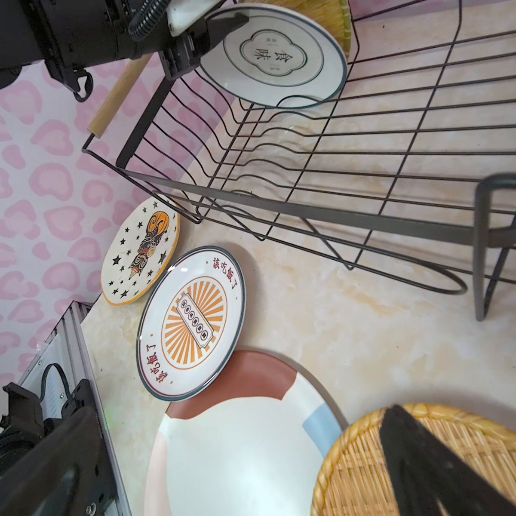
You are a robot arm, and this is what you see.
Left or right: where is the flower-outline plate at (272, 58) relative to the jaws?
right
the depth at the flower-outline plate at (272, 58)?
0.364 metres
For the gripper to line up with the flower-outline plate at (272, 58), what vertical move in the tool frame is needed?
up: 0.135 metres
